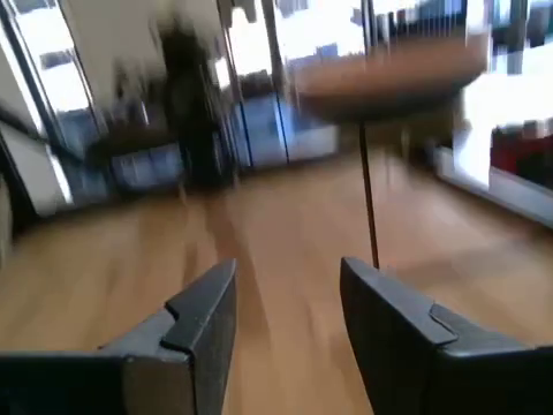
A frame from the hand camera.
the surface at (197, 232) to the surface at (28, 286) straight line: 26 cm
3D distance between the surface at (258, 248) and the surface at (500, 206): 33 cm
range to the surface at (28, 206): 69 cm
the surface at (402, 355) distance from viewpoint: 7 cm
